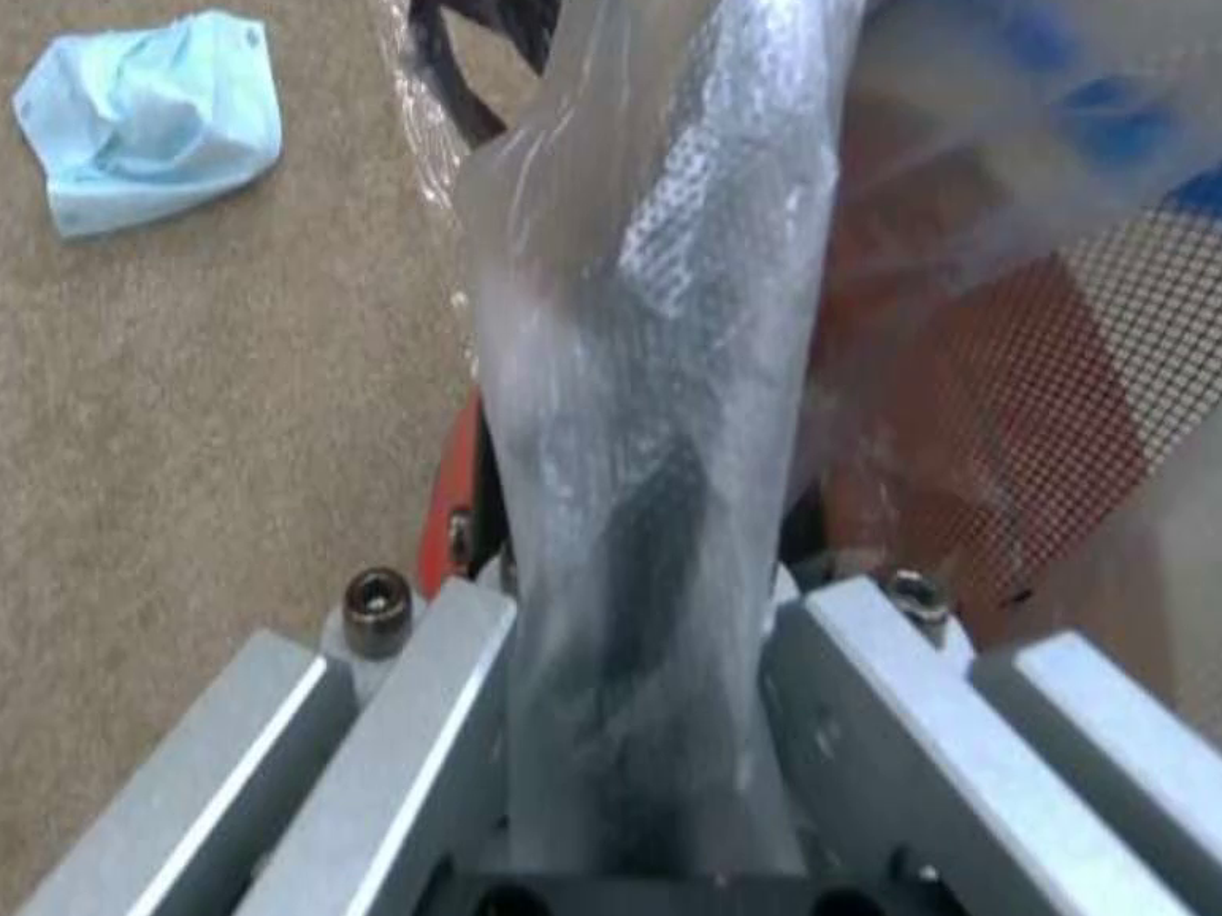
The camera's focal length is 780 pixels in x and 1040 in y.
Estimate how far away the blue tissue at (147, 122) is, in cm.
37.6
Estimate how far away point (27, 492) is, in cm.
34.3
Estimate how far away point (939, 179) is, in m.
0.171
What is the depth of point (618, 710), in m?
0.088
